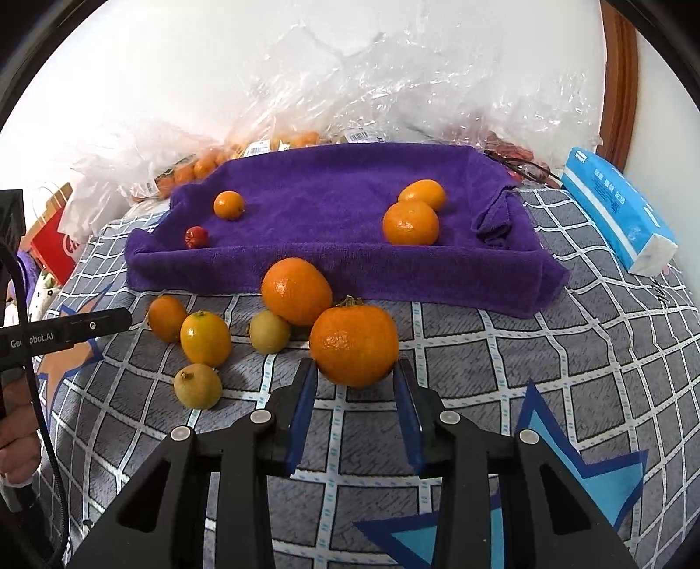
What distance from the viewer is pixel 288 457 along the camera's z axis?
64mm

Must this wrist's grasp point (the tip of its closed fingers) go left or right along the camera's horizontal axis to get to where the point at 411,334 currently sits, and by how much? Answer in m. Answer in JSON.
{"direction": "right", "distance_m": 0.032}

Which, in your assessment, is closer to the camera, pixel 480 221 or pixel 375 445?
pixel 375 445

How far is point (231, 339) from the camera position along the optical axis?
16.0 cm

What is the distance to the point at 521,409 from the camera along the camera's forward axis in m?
0.111

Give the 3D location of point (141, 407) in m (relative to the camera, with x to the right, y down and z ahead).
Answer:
(-0.142, 0.073, 0.126)

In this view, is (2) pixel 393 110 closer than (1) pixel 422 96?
No

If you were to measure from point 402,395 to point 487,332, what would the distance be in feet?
0.256

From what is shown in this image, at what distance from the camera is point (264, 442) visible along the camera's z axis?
0.068 meters

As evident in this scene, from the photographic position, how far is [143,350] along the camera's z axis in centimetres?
15.7

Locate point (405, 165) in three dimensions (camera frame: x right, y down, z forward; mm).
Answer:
(58, -154, 284)

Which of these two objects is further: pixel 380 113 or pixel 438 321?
pixel 380 113

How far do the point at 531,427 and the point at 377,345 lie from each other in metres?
0.094

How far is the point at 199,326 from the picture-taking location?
13.5 centimetres

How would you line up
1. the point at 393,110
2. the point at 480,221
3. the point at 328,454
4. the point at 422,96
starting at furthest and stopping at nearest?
the point at 393,110, the point at 422,96, the point at 480,221, the point at 328,454

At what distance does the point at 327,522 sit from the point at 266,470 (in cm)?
5.5

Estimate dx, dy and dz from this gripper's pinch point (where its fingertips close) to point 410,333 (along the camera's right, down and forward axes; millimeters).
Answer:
(31, -16, 25)

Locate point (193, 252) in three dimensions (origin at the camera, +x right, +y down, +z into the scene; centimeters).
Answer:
(-12.0, -3.4, 17.2)

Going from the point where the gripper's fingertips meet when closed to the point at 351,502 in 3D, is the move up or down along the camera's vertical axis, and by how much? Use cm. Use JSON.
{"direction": "down", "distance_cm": 5.4}

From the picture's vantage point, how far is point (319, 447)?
11.5 cm

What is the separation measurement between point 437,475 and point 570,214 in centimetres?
28.8

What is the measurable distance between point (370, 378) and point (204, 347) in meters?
0.095

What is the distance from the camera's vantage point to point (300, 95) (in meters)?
0.313

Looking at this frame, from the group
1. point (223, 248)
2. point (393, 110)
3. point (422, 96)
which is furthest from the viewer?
point (393, 110)

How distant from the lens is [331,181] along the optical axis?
0.947 feet

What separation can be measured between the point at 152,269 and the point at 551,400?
0.986 feet

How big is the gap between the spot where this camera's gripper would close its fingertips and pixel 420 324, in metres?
0.051
